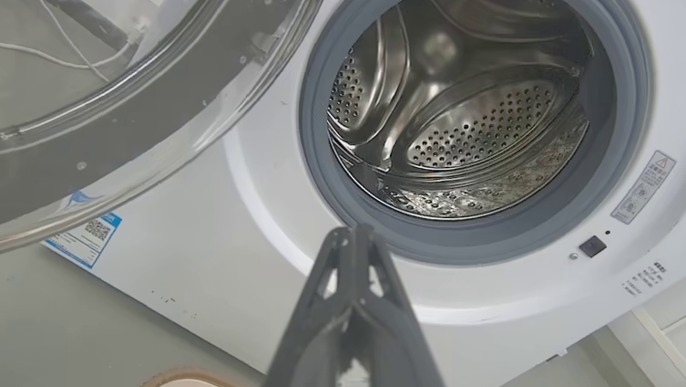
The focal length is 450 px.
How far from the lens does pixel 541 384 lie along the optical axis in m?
1.230

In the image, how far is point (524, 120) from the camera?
800 millimetres

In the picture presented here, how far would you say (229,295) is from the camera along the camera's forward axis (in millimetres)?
588

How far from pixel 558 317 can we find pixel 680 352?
1.611 m

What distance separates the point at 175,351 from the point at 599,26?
0.639 m

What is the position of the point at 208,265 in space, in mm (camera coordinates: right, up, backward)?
(-170, -91, -567)

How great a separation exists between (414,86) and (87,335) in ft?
2.118

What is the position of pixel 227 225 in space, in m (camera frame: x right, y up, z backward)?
(-0.136, -0.039, -0.531)

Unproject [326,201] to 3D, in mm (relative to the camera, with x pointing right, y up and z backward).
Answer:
(-20, -10, -523)

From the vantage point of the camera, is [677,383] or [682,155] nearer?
[682,155]

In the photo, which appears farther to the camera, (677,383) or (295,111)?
(677,383)

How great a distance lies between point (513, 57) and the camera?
2.497ft

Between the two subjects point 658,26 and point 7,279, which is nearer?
point 658,26

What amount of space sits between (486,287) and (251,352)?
0.342m

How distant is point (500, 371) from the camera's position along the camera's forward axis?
591 mm

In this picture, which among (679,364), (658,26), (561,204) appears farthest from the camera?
(679,364)

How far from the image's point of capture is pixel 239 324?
613 millimetres

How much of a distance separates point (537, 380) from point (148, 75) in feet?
4.295

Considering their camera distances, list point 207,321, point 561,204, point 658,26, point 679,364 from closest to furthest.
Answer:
point 658,26 → point 561,204 → point 207,321 → point 679,364

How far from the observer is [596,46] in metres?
0.409

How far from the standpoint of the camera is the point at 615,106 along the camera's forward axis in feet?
1.397

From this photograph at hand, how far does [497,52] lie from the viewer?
2.514ft

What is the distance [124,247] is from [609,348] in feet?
6.134
